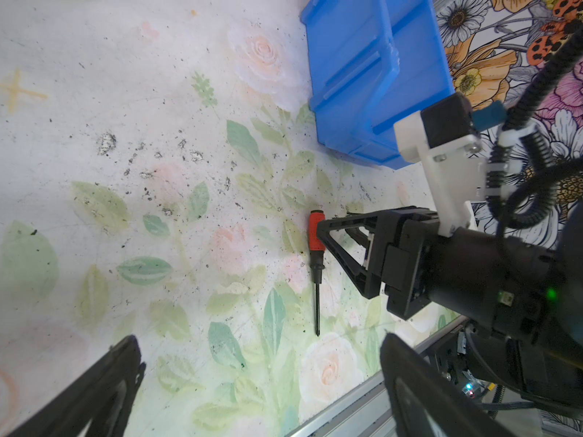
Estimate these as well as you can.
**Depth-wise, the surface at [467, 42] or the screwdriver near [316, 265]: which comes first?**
The screwdriver near [316, 265]

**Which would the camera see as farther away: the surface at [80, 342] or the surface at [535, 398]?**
The surface at [535, 398]

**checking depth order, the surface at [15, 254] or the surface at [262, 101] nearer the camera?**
The surface at [15, 254]

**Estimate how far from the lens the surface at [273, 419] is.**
217 millimetres

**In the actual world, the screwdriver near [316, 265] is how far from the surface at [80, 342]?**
204 millimetres

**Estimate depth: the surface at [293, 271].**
260 millimetres

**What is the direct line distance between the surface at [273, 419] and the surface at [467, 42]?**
892 millimetres

